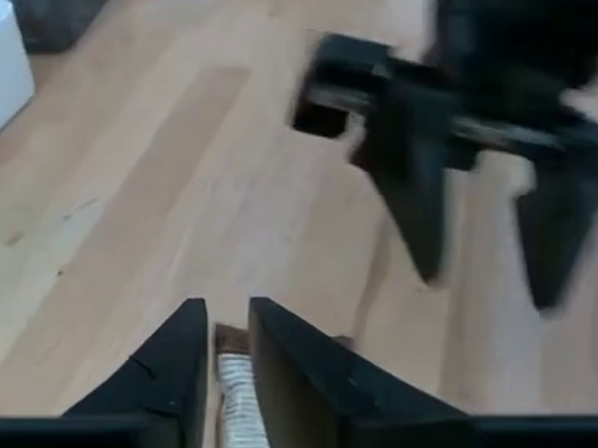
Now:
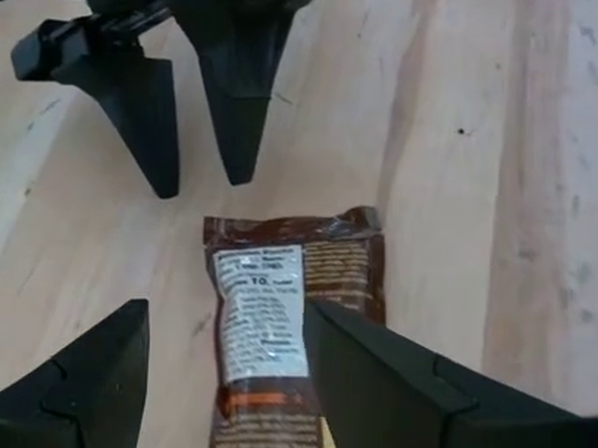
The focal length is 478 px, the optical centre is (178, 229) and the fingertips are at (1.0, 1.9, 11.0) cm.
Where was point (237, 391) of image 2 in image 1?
out of view
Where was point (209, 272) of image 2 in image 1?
[214, 370]
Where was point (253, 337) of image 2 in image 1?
[251, 429]
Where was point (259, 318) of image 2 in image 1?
[255, 414]
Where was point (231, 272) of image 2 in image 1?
[234, 373]
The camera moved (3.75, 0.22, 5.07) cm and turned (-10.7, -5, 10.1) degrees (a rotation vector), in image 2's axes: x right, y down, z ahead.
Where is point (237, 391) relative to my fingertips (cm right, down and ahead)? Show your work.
In image 1: out of view, so can't triangulate
Depth ≈ 17.7 cm
Right of the camera = (x - centre x) * depth / focal length = (237 - 178) * 17.7 / 478 = 2.2 cm
Down from the camera = (y - centre y) * depth / focal length = (391 - 229) * 17.7 / 478 = 6.0 cm
From the fingertips = (right, down, depth) - fingertips = (2.2, 6.0, 17.7) - (1.0, 1.9, 11.0) = (1.2, 4.1, 6.7) cm
Would closing now pinch that exact spot? no
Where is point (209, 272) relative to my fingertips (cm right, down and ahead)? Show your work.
In image 1: (214, 370)
Lens distortion: small
Without the rotation = (214, 370) rotated by (10.7, 5, -10.1) degrees = (270, 267)
Parallax in x = 270 - 209 = 61 px
Pixels from centre = 270 - 178 = 92 px
Depth = (focal length * move right - pixels from centre * move ahead) / parallax = (478 * 3.75 - 92 * 5.07) / 61 = (1792.5 - 466.44) / 61 = 1326.06 / 61 = 21.7 cm
Right of the camera = (x - centre x) * depth / focal length = (209 - 178) * 21.7 / 478 = 1.4 cm
Down from the camera = (y - centre y) * depth / focal length = (272 - 229) * 21.7 / 478 = 2.0 cm
From the fingertips = (right, down, depth) - fingertips = (1.4, 2.0, 21.7) - (1.0, 1.9, 11.0) = (0.4, 0.1, 10.7) cm
Would closing now pinch that exact spot? no
